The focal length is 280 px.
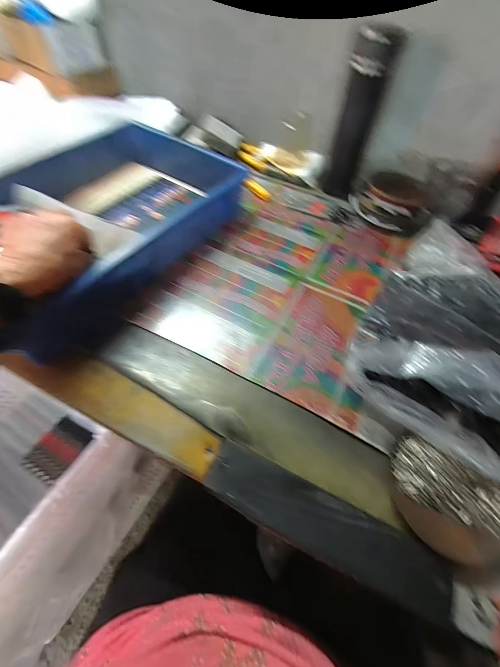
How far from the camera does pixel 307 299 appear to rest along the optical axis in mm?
406

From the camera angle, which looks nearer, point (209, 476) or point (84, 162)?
point (209, 476)

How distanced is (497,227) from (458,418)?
15.41 inches

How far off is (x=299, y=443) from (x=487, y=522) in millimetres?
181

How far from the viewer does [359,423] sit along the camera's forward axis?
12.24 inches

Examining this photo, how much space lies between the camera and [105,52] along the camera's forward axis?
0.60 m

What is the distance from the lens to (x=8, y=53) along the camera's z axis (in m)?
0.58

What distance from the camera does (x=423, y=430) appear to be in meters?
0.29

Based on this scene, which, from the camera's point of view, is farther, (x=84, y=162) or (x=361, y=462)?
(x=84, y=162)

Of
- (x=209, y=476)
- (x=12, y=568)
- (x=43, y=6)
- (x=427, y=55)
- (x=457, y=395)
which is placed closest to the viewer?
(x=209, y=476)

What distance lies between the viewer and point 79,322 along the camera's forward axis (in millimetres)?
321

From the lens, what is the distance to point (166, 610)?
0.30m

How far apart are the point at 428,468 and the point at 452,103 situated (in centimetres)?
55.5

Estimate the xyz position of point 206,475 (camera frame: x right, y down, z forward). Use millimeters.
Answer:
(-44, 141, 277)

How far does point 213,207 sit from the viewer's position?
422mm

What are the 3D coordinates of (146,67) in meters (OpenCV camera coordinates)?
(-0.216, -0.554, 0.580)

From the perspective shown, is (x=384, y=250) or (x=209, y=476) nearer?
(x=209, y=476)

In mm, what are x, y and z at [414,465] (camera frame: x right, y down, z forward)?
(164, 132, 278)

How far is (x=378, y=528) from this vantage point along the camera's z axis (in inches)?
9.96

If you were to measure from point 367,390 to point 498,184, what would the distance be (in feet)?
1.41

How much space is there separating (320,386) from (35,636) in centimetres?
64.3

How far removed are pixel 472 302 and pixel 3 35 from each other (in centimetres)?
98.6

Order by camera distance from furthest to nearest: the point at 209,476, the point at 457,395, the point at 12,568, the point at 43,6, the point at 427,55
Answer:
1. the point at 43,6
2. the point at 427,55
3. the point at 12,568
4. the point at 457,395
5. the point at 209,476
